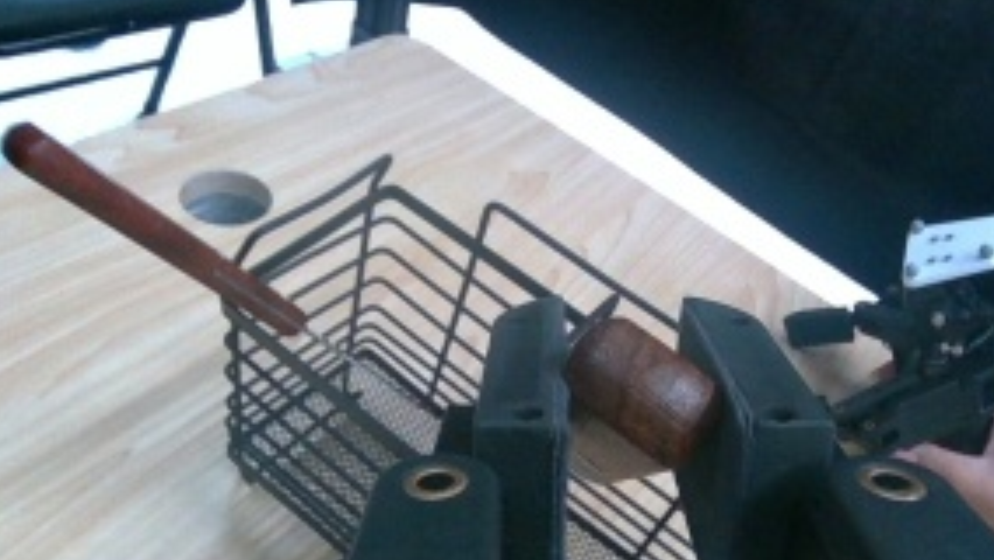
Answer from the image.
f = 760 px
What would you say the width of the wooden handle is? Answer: The physical width of the wooden handle comes out to 0.5 inches.
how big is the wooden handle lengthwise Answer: The real-world length of the wooden handle comes to approximately 0.7 inches.
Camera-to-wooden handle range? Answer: Measured from the camera, the wooden handle is 3.6 inches away.
